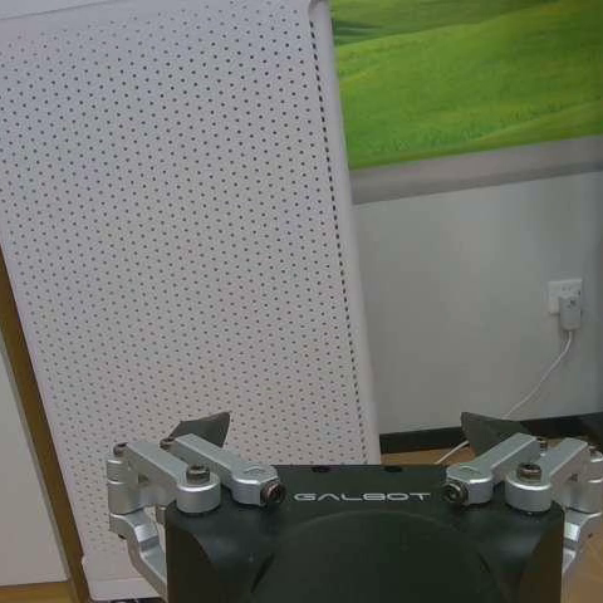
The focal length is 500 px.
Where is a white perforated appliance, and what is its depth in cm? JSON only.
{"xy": [158, 138], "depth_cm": 71.3}
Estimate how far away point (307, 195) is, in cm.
72.1
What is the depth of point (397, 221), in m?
1.234
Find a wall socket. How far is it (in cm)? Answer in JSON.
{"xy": [568, 288], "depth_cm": 124.1}
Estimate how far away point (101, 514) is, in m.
0.834
